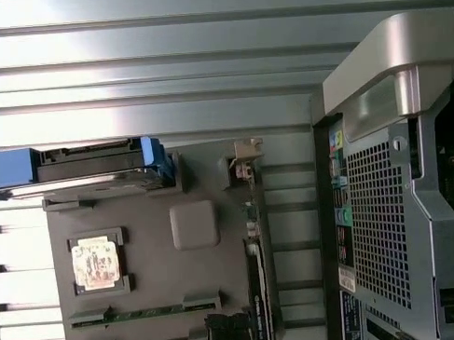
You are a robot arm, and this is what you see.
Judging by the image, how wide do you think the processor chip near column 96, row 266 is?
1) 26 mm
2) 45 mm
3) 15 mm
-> 2)
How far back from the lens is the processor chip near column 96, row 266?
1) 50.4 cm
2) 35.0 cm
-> 2)
